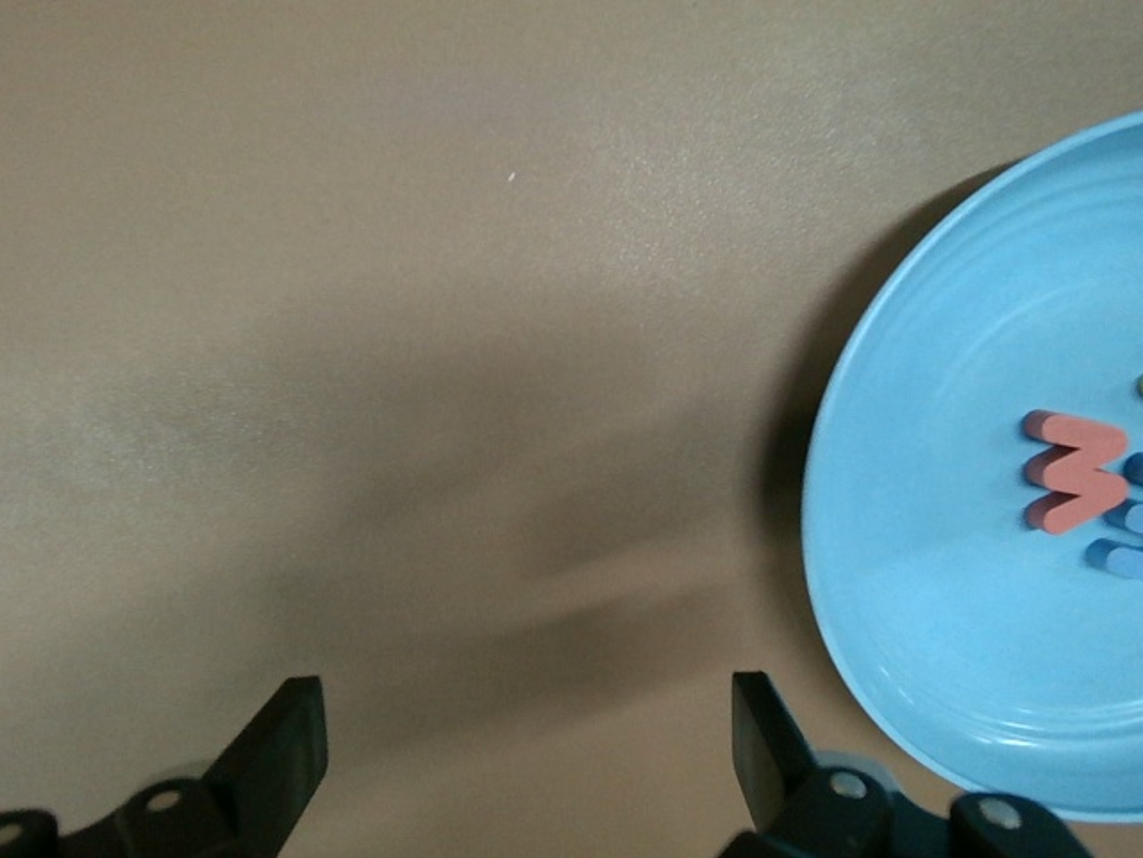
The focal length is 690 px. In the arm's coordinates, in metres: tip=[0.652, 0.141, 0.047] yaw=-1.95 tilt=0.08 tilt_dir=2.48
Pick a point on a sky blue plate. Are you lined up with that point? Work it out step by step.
Sky blue plate: at (974, 630)
Spot straight below the gripper: (542, 596)
Error right in the picture ≈ 0.131 m
Error up in the picture ≈ -0.010 m
Picture right, in the arm's axes = (cos(yaw), sin(yaw)) = (cos(-1.95), sin(-1.95)) = (-0.370, -0.929)
Picture up, in the arm's axes = (-sin(yaw), cos(yaw)) = (0.929, -0.370)
Move = error right × picture right + error up × picture up = 0.131 × (-0.370, -0.929) + (-0.010) × (0.929, -0.370) = (-0.058, -0.118) m
New position = tip + move = (0.652, 0.141) + (-0.058, -0.118) = (0.594, 0.023) m
Length of the move = √((-0.058)² + (-0.118)²) = 0.131 m
Lined up (within 0.02 m)? 0.131 ≥ 0.02, so no
